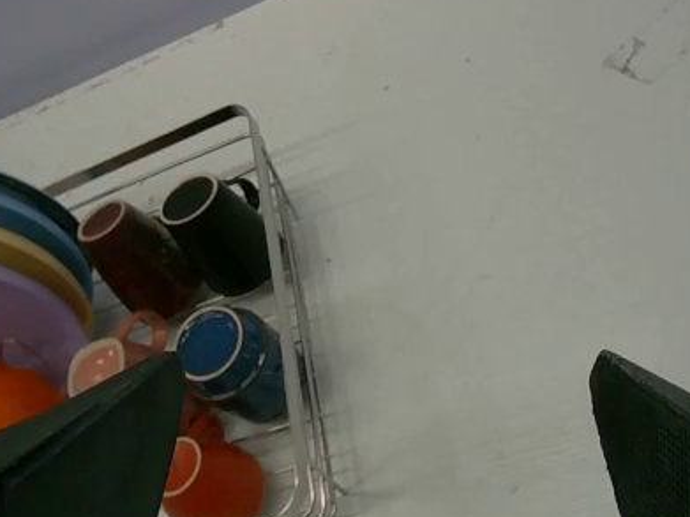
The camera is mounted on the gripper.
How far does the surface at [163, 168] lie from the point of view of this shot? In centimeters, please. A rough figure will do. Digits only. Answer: 67
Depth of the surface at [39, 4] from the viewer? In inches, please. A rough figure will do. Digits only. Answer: 30
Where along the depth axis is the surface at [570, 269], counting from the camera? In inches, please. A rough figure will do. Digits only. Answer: 19
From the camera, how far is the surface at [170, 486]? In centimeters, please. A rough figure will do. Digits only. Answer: 43
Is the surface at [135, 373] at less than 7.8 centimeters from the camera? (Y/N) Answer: N
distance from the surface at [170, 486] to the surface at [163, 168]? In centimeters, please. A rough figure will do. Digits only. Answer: 34
